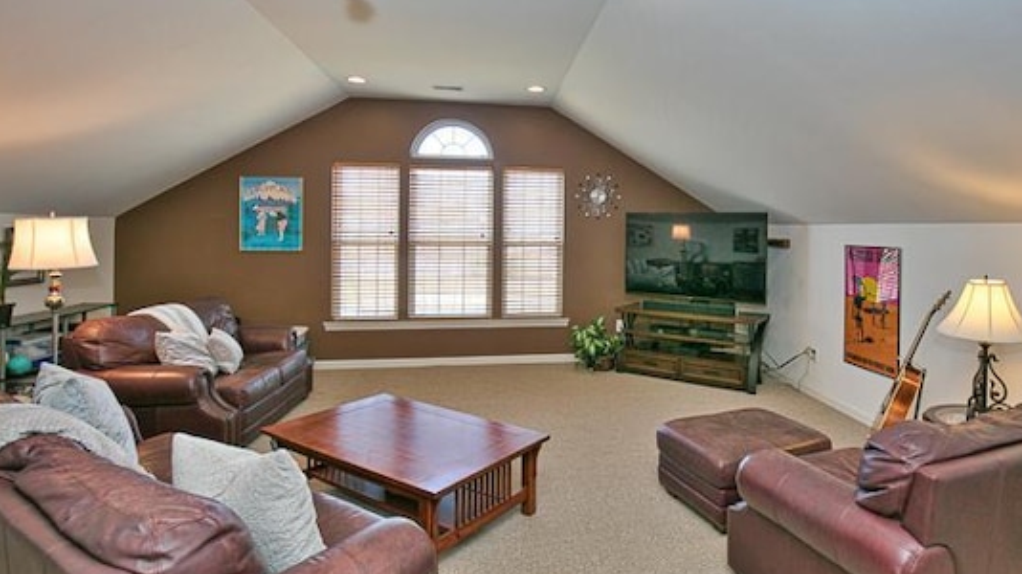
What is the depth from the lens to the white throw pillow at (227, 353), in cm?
425.8
